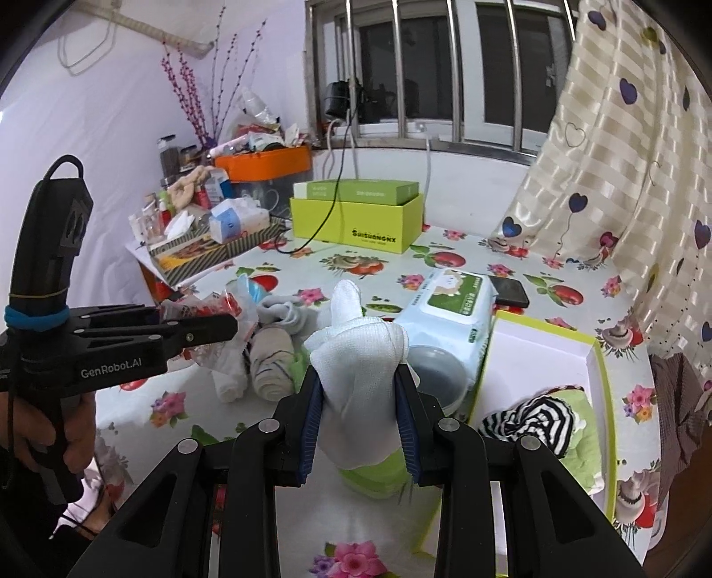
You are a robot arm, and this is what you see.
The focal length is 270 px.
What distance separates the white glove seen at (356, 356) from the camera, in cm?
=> 10.3cm
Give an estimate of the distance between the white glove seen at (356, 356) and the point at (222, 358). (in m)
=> 0.129m
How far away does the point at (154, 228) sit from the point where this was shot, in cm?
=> 65.9cm
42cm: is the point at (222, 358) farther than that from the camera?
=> no
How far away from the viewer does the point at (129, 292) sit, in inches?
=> 35.3in
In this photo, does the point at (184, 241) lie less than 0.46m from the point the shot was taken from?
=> no
